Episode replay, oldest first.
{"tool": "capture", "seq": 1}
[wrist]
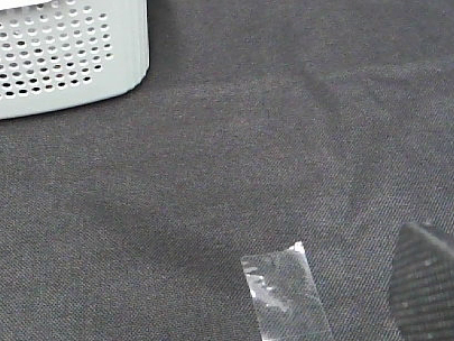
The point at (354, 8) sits 54.3 cm from the camera.
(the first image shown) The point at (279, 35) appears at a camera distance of 51.7 cm.
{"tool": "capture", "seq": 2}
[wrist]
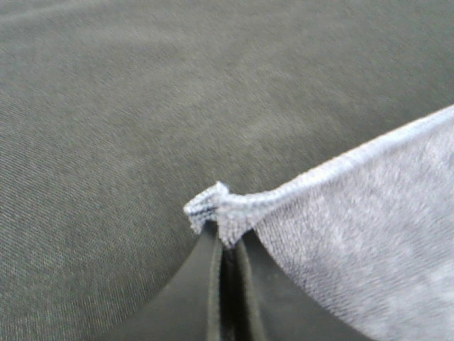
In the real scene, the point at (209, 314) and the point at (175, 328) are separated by 0.8 cm, point to point.
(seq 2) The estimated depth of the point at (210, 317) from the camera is 6.6 cm.
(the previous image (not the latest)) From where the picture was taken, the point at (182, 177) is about 42.3 cm away.
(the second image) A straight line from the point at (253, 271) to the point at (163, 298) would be 2.2 cm long.
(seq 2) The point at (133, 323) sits 6.4 cm from the camera.
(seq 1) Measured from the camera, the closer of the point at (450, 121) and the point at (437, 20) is the point at (450, 121).
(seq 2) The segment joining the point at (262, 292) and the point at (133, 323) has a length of 2.7 cm.
